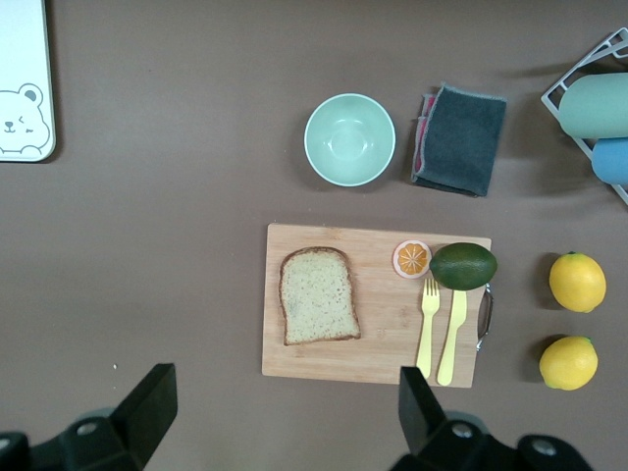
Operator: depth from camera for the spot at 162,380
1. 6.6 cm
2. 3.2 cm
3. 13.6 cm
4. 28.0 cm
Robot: 3
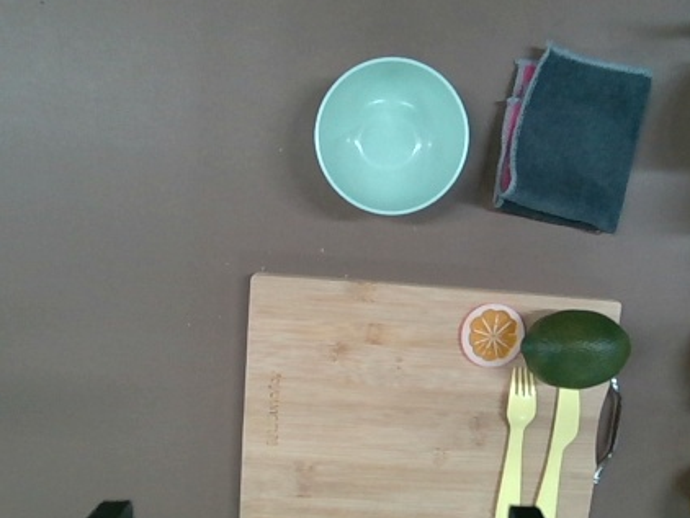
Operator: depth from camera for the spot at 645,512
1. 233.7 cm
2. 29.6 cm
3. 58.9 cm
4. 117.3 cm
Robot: 3
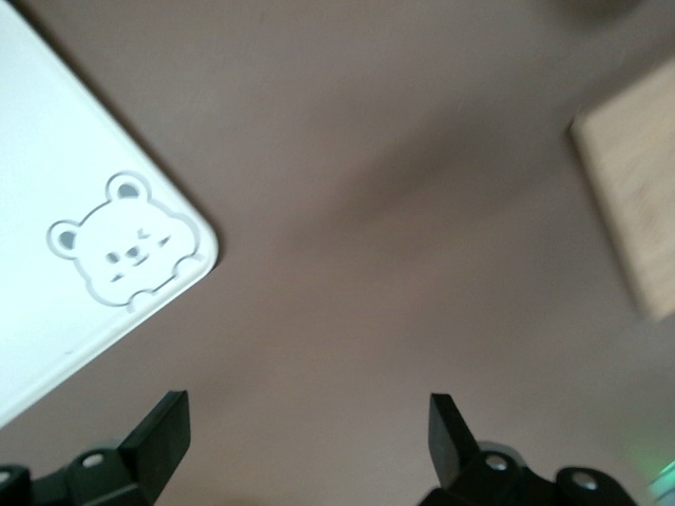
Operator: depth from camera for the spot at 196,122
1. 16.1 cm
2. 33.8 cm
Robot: 2
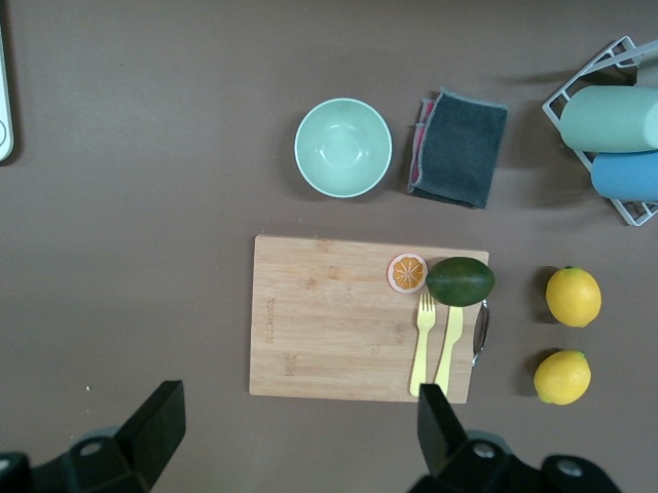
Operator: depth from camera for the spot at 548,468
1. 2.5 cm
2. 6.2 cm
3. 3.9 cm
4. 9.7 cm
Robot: 4
